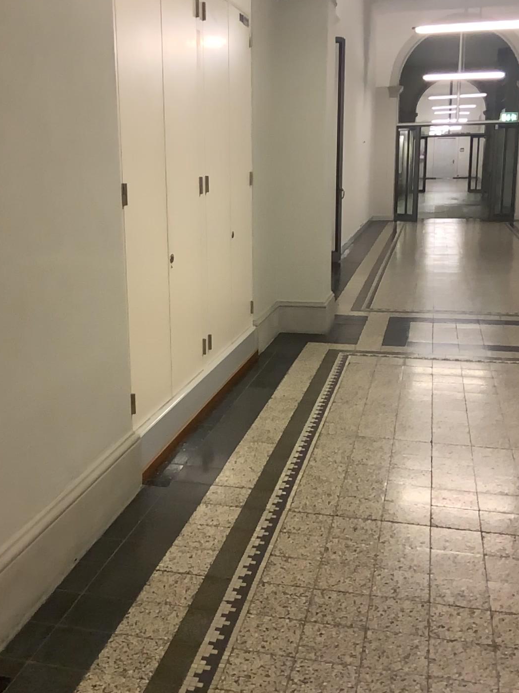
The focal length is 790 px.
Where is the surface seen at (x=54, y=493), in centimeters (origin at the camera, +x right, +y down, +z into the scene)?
(-77, 55, 297)

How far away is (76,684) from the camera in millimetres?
2381

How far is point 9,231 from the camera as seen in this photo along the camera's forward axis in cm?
252

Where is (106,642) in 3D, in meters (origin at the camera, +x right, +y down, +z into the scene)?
(-0.49, 0.95, 2.58)

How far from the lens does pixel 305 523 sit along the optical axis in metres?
3.41

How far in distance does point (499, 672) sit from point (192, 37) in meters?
3.47

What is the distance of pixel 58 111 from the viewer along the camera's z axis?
2820mm

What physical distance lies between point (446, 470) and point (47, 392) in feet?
6.69

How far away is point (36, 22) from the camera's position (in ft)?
8.61

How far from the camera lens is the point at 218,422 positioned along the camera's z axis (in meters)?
4.69

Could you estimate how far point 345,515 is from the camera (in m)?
3.47

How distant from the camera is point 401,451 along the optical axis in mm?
4174

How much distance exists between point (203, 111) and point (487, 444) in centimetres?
246

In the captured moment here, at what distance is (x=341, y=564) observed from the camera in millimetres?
3073

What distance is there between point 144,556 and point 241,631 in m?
0.62

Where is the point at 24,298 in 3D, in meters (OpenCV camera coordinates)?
(-0.79, -0.16, 2.64)
